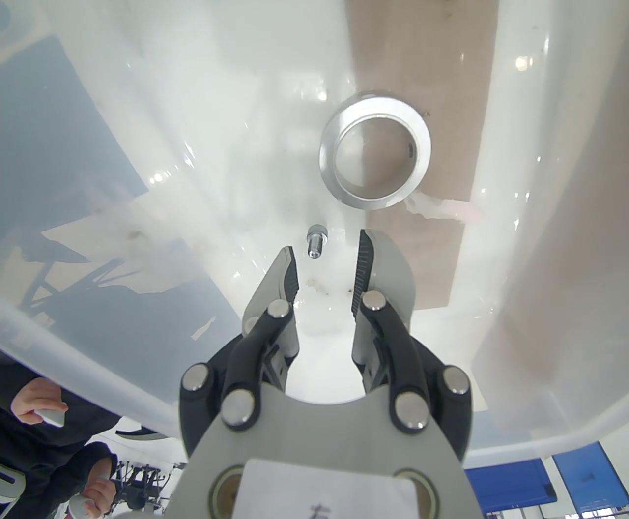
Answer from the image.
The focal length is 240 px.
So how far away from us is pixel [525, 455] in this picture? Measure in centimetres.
13.2 centimetres.

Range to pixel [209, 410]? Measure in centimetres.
6.2 centimetres.

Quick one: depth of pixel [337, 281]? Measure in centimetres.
17.4 centimetres.

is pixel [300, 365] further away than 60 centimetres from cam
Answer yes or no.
No.

